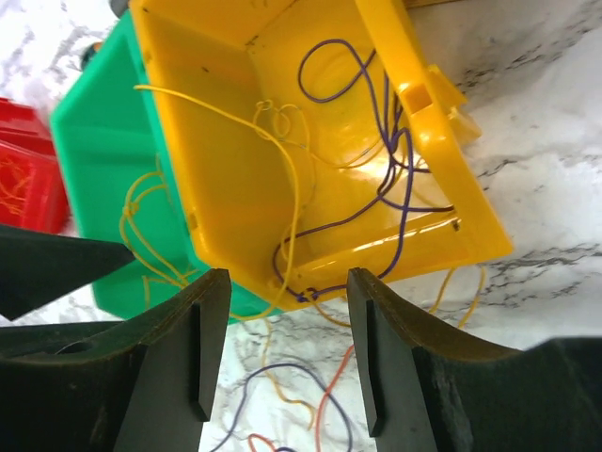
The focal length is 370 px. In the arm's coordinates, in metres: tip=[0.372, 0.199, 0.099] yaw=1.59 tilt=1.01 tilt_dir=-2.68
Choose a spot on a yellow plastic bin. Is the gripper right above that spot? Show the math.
Yellow plastic bin: at (232, 56)
Spot straight below the gripper: (326, 269)
Offset right in the image ≈ -0.073 m
Offset up in the image ≈ 0.125 m
Image right, in the arm's axes = (cos(yaw), sin(yaw)) = (cos(1.59), sin(1.59)) = (-0.019, 1.000)
Image up, in the arm's axes = (-sin(yaw), cos(yaw)) = (-1.000, -0.019)
Move = offset right · image right + offset up · image up = -0.073 · (-0.019, 1.000) + 0.125 · (-1.000, -0.019) = (-0.124, -0.075) m
Goal = tip + move = (0.372, 0.199) + (-0.124, -0.075) = (0.248, 0.124) m
Length of the move = √((-0.124)² + (-0.075)²) = 0.145 m
Lined up (within 0.02 m)? 0.145 ≥ 0.02, so no
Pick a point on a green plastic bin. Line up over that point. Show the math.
Green plastic bin: at (105, 126)
Spot straight below the gripper: (326, 269)
Offset right in the image ≈ -0.188 m
Offset up in the image ≈ 0.099 m
Image right, in the arm's axes = (cos(yaw), sin(yaw)) = (cos(1.59), sin(1.59)) = (-0.019, 1.000)
Image up, in the arm's axes = (-sin(yaw), cos(yaw)) = (-1.000, -0.019)
Move = offset right · image right + offset up · image up = -0.188 · (-0.019, 1.000) + 0.099 · (-1.000, -0.019) = (-0.095, -0.190) m
Goal = tip + move = (0.372, 0.199) + (-0.095, -0.190) = (0.277, 0.009) m
Length of the move = √((-0.095)² + (-0.190)²) = 0.212 m
Already lined up (within 0.02 m)? 0.212 ≥ 0.02, so no
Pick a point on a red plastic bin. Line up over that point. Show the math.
Red plastic bin: at (34, 204)
Spot straight below the gripper: (326, 269)
Offset right in the image ≈ -0.364 m
Offset up in the image ≈ 0.049 m
Image right, in the arm's axes = (cos(yaw), sin(yaw)) = (cos(1.59), sin(1.59)) = (-0.019, 1.000)
Image up, in the arm's axes = (-sin(yaw), cos(yaw)) = (-1.000, -0.019)
Move = offset right · image right + offset up · image up = -0.364 · (-0.019, 1.000) + 0.049 · (-1.000, -0.019) = (-0.042, -0.365) m
Goal = tip + move = (0.372, 0.199) + (-0.042, -0.365) = (0.330, -0.166) m
Length of the move = √((-0.042)² + (-0.365)²) = 0.367 m
Already lined up (within 0.02 m)? 0.367 ≥ 0.02, so no
